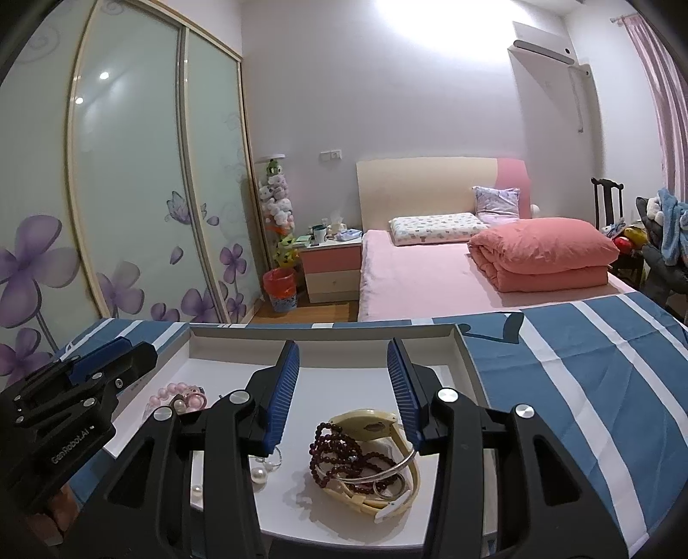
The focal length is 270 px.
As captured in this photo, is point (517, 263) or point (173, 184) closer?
point (517, 263)

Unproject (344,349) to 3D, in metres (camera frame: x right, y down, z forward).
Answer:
(0.001, 0.073, 0.270)

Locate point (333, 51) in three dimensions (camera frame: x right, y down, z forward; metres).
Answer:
(-0.090, -1.878, 1.590)

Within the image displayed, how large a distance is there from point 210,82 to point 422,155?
1.70m

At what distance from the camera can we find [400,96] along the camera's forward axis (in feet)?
5.57

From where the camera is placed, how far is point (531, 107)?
1.53m

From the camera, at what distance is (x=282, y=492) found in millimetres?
135

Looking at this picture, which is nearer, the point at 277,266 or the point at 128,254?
the point at 128,254

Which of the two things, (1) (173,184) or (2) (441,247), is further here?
(2) (441,247)

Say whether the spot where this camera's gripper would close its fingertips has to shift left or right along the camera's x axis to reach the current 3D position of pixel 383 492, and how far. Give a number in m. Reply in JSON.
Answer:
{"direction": "right", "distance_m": 0.022}

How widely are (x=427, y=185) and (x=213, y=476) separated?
209.6 centimetres

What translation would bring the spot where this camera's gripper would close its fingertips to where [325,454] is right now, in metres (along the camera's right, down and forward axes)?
(-0.013, 0.076, 0.015)

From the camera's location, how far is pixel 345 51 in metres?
1.58

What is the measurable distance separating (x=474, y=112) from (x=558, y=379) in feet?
7.36

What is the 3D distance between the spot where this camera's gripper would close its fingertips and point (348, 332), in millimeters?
144

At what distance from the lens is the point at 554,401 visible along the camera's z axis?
0.16 m

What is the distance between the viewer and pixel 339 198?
80.95 inches

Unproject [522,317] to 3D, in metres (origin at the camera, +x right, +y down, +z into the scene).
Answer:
(0.233, 0.051, 0.288)

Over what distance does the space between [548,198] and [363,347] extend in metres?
2.52

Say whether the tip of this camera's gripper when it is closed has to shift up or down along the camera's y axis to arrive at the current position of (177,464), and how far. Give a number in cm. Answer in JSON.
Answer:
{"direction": "down", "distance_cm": 1.7}

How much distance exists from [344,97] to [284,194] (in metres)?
0.93

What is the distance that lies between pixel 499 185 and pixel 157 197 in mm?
2324

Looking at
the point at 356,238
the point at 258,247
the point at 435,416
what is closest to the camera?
the point at 435,416

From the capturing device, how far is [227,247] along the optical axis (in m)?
1.67

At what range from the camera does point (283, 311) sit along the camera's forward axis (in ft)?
6.41

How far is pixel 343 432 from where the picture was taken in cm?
15.6

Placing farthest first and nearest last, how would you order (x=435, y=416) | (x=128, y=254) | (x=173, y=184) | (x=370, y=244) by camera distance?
1. (x=370, y=244)
2. (x=173, y=184)
3. (x=128, y=254)
4. (x=435, y=416)
